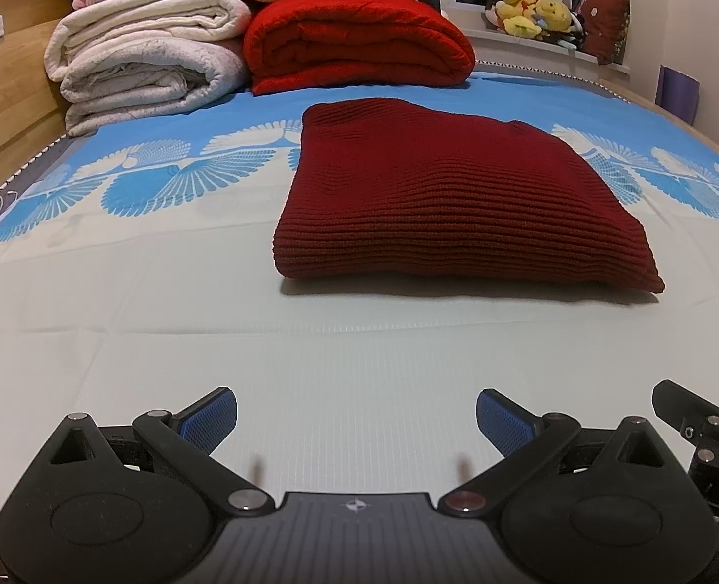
Q: distance camera the dark red knitted sweater at pixel (x=449, y=194)
Answer in meters. Digits only. If it isn't there, say 'unknown'.
A: 0.237
Q: Find the distance between the bed sheet at pixel (x=146, y=328) and the camera. Answer in meters. Digits only. If it isn't there, say 'unknown'.
A: 0.250
